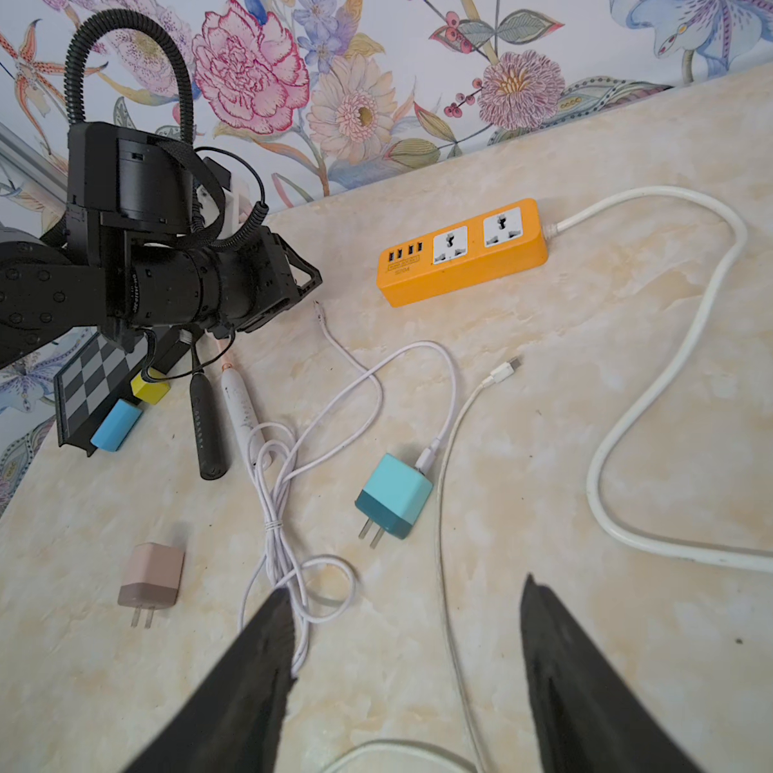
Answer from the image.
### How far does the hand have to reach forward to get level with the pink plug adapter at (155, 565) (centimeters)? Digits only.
20.8

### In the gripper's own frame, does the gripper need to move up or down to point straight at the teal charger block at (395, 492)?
down

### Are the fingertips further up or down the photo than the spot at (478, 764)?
up

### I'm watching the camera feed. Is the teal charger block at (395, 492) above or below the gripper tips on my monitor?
above

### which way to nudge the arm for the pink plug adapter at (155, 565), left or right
left

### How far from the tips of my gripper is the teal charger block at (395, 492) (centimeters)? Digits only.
22.6

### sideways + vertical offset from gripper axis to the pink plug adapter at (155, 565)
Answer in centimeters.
left: 22.9, then down: 22.9

